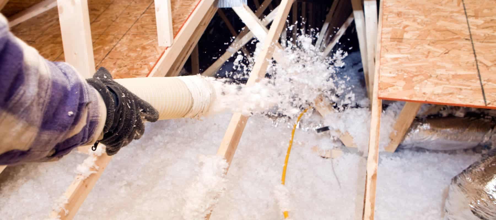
### In this picture, how far from the camera is the corrugated flexible tube (inches)? Just the number.
35.1

### How far from the camera would you say the spot at (78, 60) is (inches)? Just the number.
47.6

### From where this photo was taken, how far away is the spot at (492, 33) (inches)? Just the number.
48.3

### Who's closer to the camera, the spot at (474, 92) or the gray work glove?
gray work glove

### The spot at (469, 62) — depth (inches)? Just the number.
45.5

